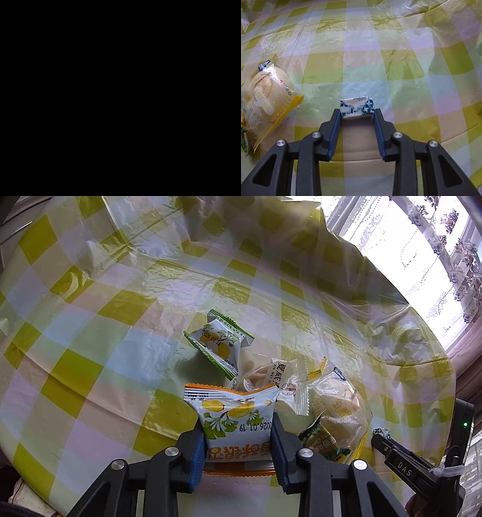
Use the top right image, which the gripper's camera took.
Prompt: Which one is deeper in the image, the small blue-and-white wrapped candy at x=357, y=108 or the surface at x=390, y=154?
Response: The small blue-and-white wrapped candy at x=357, y=108

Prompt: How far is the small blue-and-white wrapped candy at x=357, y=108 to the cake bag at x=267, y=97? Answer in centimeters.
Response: 9.4 centimeters

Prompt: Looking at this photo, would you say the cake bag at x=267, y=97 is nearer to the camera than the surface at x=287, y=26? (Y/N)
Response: Y

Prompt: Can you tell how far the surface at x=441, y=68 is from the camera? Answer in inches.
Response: 6.1 inches

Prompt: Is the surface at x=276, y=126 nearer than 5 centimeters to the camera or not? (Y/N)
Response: N

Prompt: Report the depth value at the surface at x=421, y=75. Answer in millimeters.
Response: 152 millimeters

